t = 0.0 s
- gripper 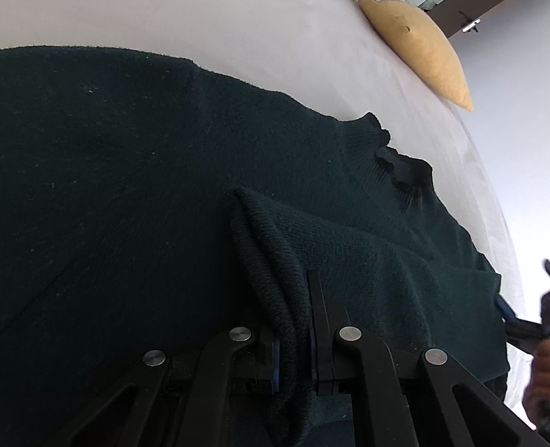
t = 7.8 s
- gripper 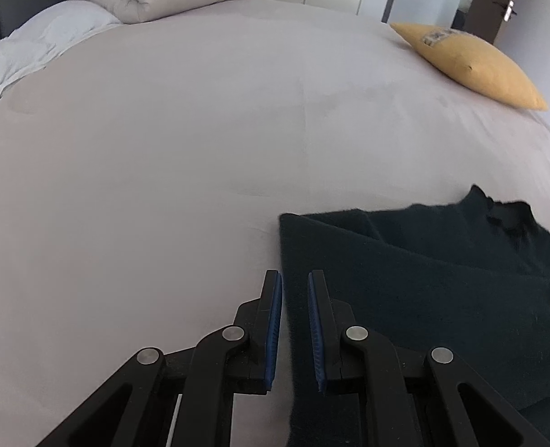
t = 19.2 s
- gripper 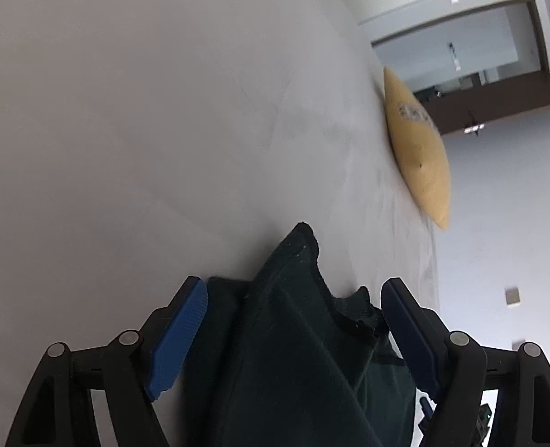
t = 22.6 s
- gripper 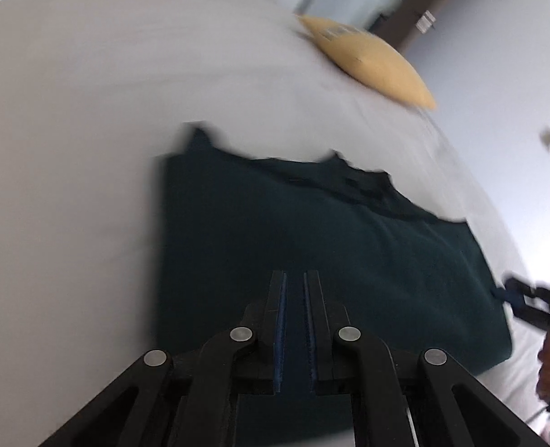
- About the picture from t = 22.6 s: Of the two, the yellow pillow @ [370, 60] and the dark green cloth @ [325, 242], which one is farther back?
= yellow pillow
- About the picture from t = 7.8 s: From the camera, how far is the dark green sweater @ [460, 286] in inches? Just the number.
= 6.9
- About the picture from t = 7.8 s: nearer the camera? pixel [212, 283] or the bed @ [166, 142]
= pixel [212, 283]
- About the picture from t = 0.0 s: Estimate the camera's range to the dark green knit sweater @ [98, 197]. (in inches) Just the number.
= 4.2
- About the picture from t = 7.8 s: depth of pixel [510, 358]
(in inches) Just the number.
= 5.5
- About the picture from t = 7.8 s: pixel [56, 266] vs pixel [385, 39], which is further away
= pixel [385, 39]
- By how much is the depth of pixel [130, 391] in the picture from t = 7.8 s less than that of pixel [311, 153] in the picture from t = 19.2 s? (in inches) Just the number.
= 8.7
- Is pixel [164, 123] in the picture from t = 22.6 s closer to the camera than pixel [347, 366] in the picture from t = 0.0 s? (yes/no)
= No.
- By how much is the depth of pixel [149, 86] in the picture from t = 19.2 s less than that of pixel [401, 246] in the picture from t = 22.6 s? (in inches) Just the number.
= 5.5
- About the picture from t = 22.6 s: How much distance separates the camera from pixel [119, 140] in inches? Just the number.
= 8.5
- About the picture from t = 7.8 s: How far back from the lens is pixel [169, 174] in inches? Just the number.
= 9.3
